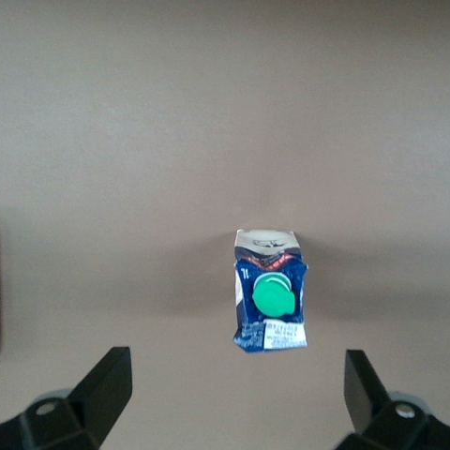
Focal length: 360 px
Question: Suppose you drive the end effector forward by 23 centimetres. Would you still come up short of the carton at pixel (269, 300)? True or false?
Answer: false

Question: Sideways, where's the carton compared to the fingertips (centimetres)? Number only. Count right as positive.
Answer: 1.5

